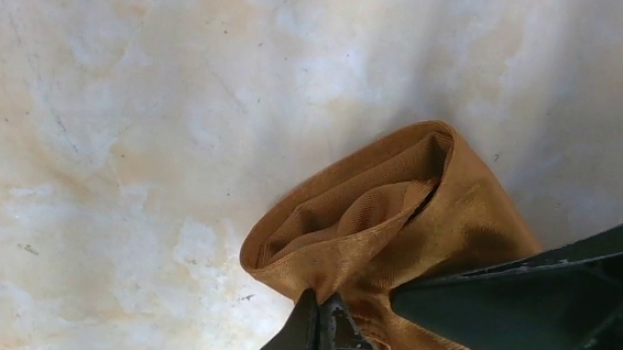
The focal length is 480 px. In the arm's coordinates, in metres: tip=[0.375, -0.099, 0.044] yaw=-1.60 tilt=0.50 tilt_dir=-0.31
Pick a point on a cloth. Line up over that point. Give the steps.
Cloth: at (402, 215)
Going straight down, the gripper lands at: (310, 266)
Offset right in the image ≈ 0.024 m
Offset up in the image ≈ 0.028 m
Image right, in the arm's axes = (cos(yaw), sin(yaw)) = (cos(-1.60), sin(-1.60)) = (-0.029, -1.000)
Image up, in the arm's axes = (-sin(yaw), cos(yaw)) = (1.000, -0.029)
Move = offset right × image right + offset up × image up = 0.024 × (-0.029, -1.000) + 0.028 × (1.000, -0.029) = (0.027, -0.025) m
New position = tip + move = (0.375, -0.099) + (0.027, -0.025) = (0.402, -0.124) m
Length of the move = √(0.027² + (-0.025)²) = 0.037 m
Lined up before the move (within 0.02 m)? 0.037 ≥ 0.02, so no
